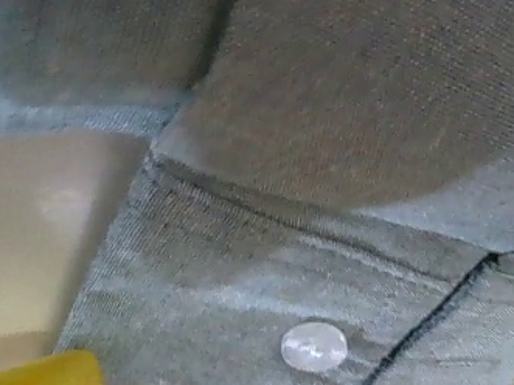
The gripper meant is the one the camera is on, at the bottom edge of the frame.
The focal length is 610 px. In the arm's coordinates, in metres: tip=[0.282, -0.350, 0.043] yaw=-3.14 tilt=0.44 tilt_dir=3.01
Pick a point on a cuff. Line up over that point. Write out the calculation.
Cuff: at (266, 311)
Where the gripper would land: (275, 327)
Offset right in the image ≈ -0.001 m
Offset up in the image ≈ 0.005 m
Image right, in the arm's axes = (cos(yaw), sin(yaw)) = (cos(-3.14), sin(-3.14)) = (-1.000, -0.002)
Image up, in the arm's axes = (-sin(yaw), cos(yaw)) = (0.002, -1.000)
Move = offset right × image right + offset up × image up = -0.001 × (-1.000, -0.002) + 0.005 × (0.002, -1.000) = (0.001, -0.005) m
Goal = tip + move = (0.282, -0.350) + (0.001, -0.005) = (0.283, -0.355) m
Length of the move = √(0.001² + (-0.005)²) = 0.005 m
Lined up before the move (within 0.02 m)? 0.005 < 0.02, so yes
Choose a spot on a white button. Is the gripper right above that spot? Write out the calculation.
White button: at (316, 348)
Where the gripper would land: (275, 327)
Offset right in the image ≈ 0.007 m
Offset up in the image ≈ -0.007 m
Image right, in the arm's axes = (cos(yaw), sin(yaw)) = (cos(-3.14), sin(-3.14)) = (-1.000, -0.002)
Image up, in the arm's axes = (-sin(yaw), cos(yaw)) = (0.002, -1.000)
Move = offset right × image right + offset up × image up = 0.007 × (-1.000, -0.002) + (-0.007) × (0.002, -1.000) = (-0.007, 0.007) m
Goal = tip + move = (0.282, -0.350) + (-0.007, 0.007) = (0.275, -0.343) m
Length of the move = √((-0.007)² + 0.007²) = 0.010 m
Lined up (within 0.02 m)? 0.010 < 0.02, so yes
